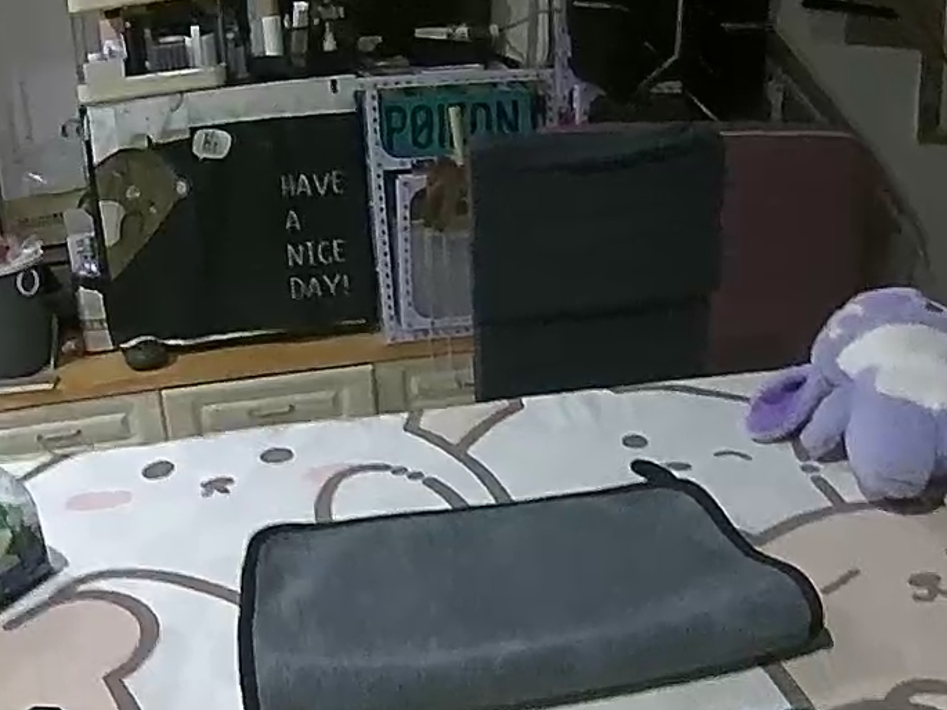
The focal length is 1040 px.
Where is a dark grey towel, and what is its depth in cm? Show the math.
Location: (405, 619)
Opposite edges: (241, 644), (765, 557)
Apparent size = sqrt((765 - 241)^2 + (644 - 557)^2) = 531 px
Actual size ≈ 29.5 cm
Depth = focal length * actual size / apparent size = 1040 * 29.5 / 531 = 57.8 cm
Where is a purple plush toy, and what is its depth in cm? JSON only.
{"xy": [904, 383], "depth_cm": 66.2}
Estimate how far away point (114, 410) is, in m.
2.277
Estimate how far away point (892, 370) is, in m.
0.681
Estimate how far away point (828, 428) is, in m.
0.696
